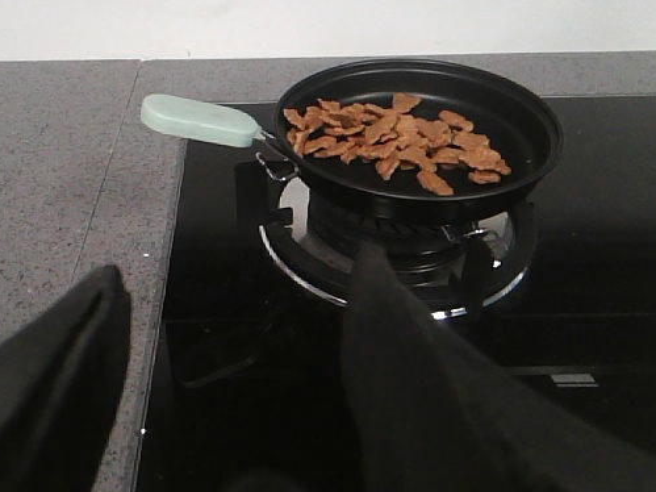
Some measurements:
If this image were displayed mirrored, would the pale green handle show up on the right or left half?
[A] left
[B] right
B
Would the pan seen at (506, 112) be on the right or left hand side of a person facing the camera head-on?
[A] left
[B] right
A
